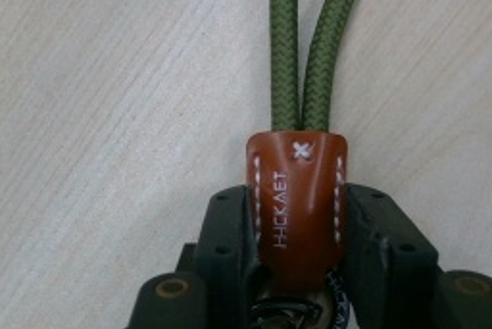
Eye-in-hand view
Tell me how far into the scene the tan leather charm located at (295, 158) sits, measured from the camera. Measure in inches.
3in.
With the gripper opened to 1.8in, will the tan leather charm located at (295, 158) fit between the fingers?
Yes.
